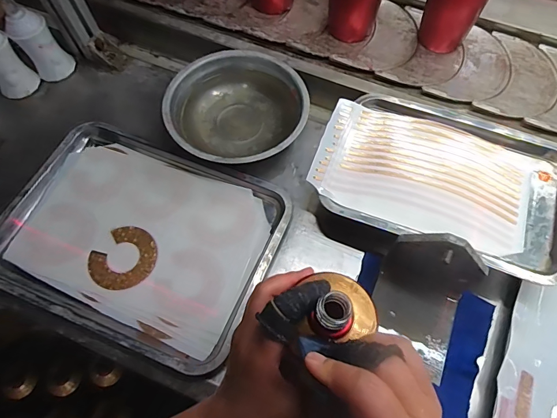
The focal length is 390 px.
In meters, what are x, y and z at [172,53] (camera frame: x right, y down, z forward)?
(-0.190, -0.278, 0.715)

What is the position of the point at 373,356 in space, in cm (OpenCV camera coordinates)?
(5.8, 8.9, 23.6)

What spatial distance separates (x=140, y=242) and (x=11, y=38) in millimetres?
368

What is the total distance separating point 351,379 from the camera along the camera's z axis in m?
0.228

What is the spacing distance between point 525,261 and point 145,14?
674 millimetres

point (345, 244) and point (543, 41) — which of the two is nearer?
point (345, 244)

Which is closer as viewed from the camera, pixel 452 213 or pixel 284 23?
pixel 452 213

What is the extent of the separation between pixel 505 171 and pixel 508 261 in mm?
127

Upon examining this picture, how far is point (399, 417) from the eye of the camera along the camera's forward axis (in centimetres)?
21.9

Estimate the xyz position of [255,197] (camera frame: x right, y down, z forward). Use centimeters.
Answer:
(-3.1, -1.6, 54.3)

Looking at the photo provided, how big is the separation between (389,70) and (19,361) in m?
1.319

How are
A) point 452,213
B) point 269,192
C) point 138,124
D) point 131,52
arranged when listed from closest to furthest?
1. point 452,213
2. point 269,192
3. point 138,124
4. point 131,52

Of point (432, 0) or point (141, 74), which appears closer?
point (432, 0)

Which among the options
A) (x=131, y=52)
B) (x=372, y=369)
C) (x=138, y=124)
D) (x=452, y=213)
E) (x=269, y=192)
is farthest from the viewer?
(x=131, y=52)

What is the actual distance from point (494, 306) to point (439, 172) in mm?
179

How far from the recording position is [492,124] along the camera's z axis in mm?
528

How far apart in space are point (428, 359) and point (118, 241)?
1.350 ft

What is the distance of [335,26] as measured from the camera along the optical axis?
25.08 inches

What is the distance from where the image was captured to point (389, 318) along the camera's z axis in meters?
0.464

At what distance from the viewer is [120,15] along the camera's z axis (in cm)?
65.1

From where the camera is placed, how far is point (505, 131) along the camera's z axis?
0.524 m

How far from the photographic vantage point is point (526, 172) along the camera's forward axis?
0.504 meters

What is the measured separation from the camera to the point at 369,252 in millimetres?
514
